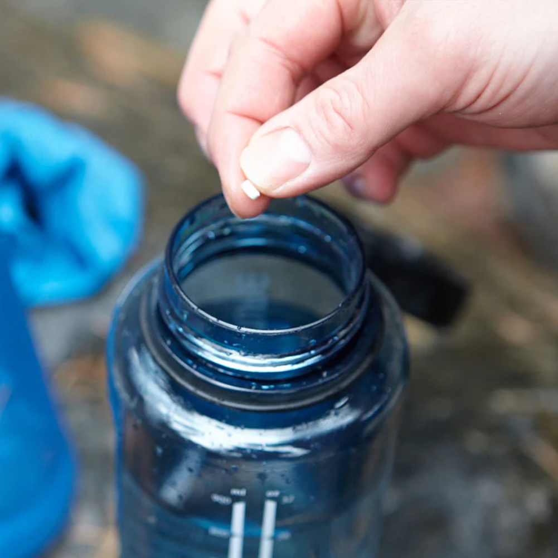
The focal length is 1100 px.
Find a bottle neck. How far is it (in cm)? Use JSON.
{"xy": [256, 239], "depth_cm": 35.8}
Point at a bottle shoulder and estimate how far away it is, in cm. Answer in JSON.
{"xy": [239, 425], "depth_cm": 31.2}
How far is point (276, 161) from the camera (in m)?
0.307
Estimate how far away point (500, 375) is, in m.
0.535
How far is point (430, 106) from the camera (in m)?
0.312
